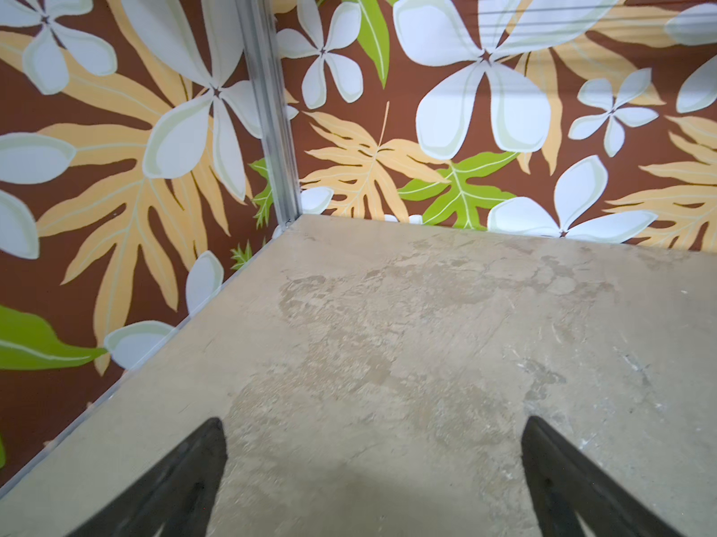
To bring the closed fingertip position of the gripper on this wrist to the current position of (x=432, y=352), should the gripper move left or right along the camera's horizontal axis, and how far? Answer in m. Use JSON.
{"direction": "right", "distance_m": 0.064}

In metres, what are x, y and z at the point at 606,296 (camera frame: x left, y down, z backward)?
(-0.280, 0.029, -0.322)

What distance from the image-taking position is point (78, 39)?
0.851ft

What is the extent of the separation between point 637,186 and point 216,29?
60.1cm

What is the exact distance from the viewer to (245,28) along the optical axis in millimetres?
430

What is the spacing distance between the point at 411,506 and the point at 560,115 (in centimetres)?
46.0

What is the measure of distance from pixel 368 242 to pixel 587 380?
302mm

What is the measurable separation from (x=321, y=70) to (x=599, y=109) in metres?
0.39

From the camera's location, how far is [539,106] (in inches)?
15.45

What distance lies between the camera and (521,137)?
0.42 metres

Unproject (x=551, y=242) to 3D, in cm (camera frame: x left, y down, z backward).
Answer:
(-28.4, -3.6, -42.2)

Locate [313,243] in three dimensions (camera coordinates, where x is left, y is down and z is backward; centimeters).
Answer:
(6.7, -3.6, -46.2)

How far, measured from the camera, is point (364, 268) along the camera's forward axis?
15.68 inches

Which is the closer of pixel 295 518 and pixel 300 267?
pixel 295 518

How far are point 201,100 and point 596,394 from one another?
0.51 meters

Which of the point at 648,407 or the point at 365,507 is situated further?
the point at 648,407

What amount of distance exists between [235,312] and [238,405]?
0.12m

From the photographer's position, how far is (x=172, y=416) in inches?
9.84

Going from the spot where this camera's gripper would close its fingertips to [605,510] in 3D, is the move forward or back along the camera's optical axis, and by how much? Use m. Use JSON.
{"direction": "back", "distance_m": 0.036}

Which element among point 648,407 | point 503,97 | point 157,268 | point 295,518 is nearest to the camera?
point 295,518

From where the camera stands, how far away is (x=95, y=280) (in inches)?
11.76

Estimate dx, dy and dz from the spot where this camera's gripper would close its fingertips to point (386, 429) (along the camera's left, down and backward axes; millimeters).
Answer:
(-16, 64, -131)

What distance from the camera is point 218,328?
32.8 cm

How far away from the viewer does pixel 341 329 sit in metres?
0.31

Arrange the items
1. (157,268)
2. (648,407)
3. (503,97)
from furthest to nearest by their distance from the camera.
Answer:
(503,97) > (157,268) > (648,407)

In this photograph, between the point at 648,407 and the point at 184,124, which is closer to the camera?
the point at 648,407

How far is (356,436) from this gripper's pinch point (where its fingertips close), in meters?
0.14
